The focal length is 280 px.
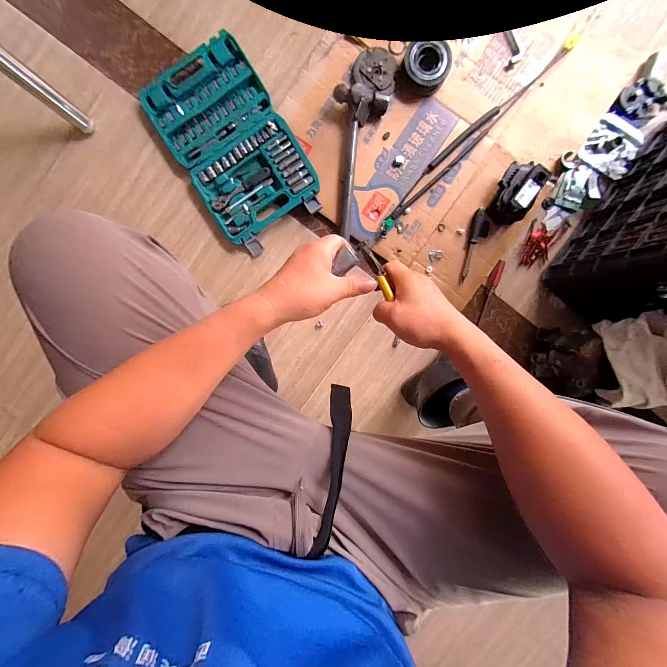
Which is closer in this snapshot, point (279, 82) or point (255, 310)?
point (255, 310)

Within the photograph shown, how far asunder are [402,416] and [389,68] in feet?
2.694

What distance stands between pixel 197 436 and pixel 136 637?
0.186 meters

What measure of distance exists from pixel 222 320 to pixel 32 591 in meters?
0.201

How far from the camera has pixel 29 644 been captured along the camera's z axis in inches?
5.48

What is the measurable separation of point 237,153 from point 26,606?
74.0 cm

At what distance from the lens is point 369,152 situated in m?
0.656

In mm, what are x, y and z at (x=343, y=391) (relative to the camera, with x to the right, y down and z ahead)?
(16, 90, 434)

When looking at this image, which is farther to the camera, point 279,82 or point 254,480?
point 279,82

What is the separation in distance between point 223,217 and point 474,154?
0.604 m

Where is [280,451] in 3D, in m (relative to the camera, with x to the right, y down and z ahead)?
(-0.064, 0.142, 0.339)

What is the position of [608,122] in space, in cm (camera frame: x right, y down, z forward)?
(63.2, -48.6, 64.5)

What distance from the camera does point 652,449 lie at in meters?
0.261

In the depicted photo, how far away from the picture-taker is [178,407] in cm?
26.3

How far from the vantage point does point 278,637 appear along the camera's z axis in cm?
20.5

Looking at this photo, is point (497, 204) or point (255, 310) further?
point (497, 204)

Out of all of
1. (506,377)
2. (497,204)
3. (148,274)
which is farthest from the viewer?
(497,204)

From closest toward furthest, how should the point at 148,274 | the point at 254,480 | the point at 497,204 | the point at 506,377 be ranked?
the point at 506,377 → the point at 148,274 → the point at 254,480 → the point at 497,204

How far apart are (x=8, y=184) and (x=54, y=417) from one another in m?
0.806

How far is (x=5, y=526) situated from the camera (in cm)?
17.3

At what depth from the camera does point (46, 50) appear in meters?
0.643

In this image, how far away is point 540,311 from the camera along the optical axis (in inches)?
28.07

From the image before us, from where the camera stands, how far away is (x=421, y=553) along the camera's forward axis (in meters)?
0.316
